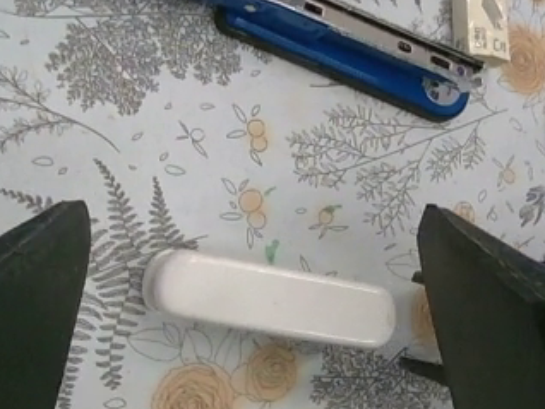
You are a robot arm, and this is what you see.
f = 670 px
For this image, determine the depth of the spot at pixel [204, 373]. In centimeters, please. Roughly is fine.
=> ~31 cm
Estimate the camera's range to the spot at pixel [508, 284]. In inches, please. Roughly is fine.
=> ~4 in
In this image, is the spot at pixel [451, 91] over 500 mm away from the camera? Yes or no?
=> no
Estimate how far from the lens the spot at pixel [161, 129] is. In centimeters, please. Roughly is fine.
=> ~31 cm
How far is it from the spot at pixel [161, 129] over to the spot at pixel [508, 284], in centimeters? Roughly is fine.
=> ~24 cm
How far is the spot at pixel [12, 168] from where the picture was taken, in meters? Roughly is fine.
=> ~0.28 m
